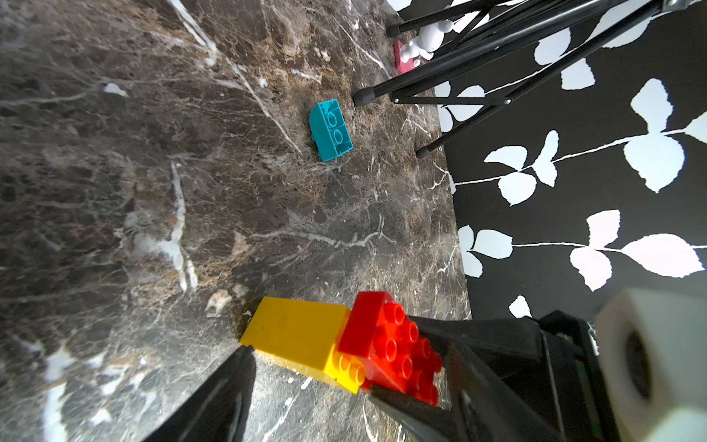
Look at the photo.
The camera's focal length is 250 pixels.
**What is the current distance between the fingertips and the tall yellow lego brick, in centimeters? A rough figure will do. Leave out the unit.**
5

